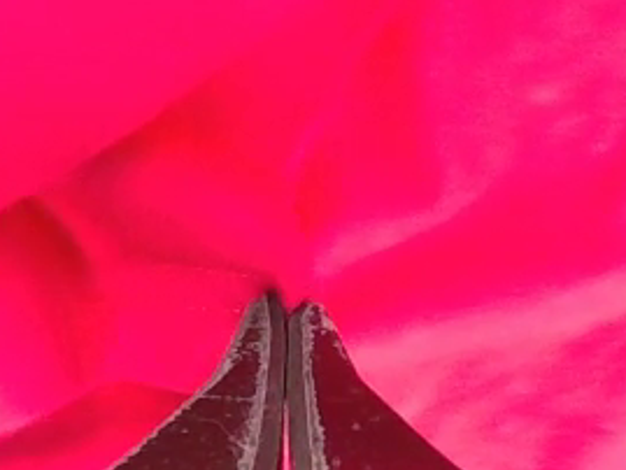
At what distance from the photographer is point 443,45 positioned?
6.38 inches

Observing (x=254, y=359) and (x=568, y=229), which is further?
(x=568, y=229)

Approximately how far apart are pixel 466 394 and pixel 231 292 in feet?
0.167

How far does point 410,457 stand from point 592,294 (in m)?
0.101

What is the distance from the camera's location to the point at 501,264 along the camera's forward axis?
0.172 m

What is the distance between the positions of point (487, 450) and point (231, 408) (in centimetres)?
9.6

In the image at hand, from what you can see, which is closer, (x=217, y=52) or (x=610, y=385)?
(x=217, y=52)

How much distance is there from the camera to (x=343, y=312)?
171mm

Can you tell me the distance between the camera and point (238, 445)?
89 mm

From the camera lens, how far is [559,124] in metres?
0.167

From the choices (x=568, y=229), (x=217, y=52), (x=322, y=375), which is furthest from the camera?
(x=568, y=229)

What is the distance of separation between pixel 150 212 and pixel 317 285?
0.033m

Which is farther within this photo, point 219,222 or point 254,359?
point 219,222

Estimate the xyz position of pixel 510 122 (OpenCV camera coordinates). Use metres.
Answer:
(0.036, -0.021, 0.166)

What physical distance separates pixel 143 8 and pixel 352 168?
0.155 ft

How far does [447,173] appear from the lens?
166 millimetres

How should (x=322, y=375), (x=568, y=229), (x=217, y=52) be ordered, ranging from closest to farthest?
(x=322, y=375) → (x=217, y=52) → (x=568, y=229)

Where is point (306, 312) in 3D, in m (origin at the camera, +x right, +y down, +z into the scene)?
(-0.001, 0.012, 0.139)

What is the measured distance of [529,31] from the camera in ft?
0.536

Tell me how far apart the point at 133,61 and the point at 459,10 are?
0.058 meters

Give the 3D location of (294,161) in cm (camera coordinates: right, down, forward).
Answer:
(-0.3, -1.3, 16.6)

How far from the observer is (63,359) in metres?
0.168

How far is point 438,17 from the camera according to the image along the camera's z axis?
16.1 cm
